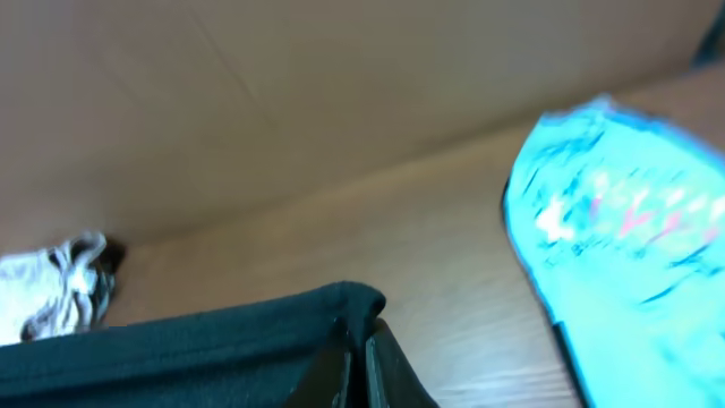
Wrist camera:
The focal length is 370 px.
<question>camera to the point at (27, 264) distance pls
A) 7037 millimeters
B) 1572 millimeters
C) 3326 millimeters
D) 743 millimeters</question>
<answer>D)</answer>
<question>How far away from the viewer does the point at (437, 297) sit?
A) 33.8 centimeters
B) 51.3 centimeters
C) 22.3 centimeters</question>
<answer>B)</answer>
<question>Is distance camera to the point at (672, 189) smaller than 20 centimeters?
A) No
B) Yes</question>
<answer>A)</answer>
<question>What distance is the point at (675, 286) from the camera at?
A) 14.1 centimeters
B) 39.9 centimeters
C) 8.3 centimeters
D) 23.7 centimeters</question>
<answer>B)</answer>
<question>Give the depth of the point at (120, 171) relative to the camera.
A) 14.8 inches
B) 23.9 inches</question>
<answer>B)</answer>
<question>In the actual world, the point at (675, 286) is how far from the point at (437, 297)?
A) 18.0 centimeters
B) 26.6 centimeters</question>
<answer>B)</answer>
